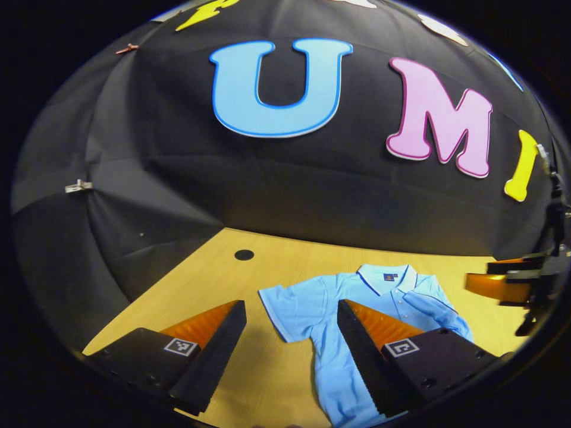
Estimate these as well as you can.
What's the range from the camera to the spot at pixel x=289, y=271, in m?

approximately 0.432 meters

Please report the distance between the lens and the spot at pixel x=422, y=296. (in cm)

approximately 29.5 centimeters

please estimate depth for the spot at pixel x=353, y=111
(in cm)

approximately 32.4 centimeters

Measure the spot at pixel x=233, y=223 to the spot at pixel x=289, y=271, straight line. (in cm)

approximately 26.6 centimeters

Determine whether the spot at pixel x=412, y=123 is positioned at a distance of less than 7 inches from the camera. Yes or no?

no

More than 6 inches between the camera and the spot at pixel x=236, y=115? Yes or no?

yes

